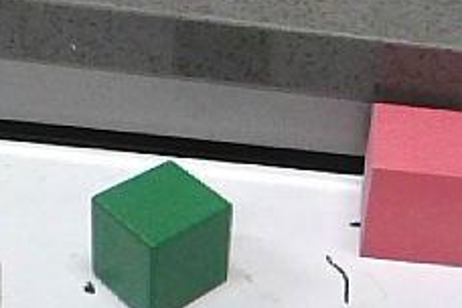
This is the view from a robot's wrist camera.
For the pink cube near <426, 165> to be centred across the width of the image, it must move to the left.
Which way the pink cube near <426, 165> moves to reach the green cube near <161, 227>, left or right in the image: left.
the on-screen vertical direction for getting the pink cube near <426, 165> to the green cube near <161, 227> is down
